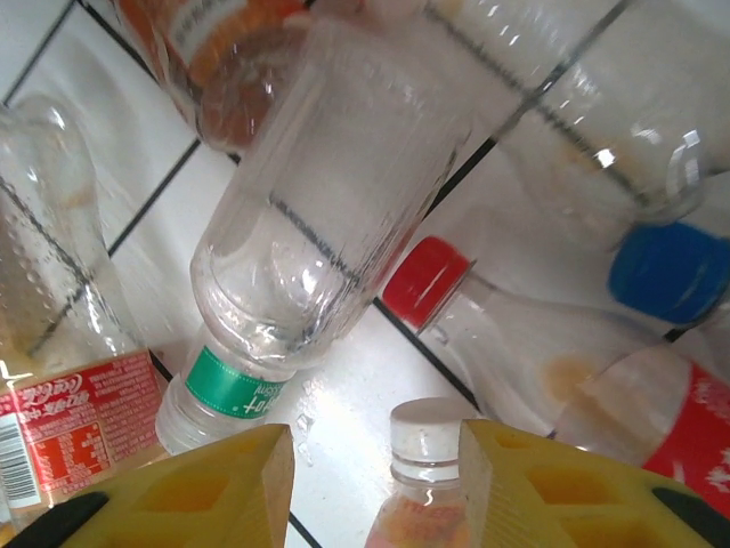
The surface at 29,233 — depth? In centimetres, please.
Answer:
23.4 centimetres
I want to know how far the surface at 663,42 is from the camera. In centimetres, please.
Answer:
16.2 centimetres
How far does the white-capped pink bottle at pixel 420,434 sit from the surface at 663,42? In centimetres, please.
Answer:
16.4 centimetres
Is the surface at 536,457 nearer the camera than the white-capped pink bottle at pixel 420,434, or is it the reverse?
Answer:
the surface at 536,457
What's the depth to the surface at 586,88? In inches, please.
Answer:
6.6 inches
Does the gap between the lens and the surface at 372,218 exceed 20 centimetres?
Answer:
no
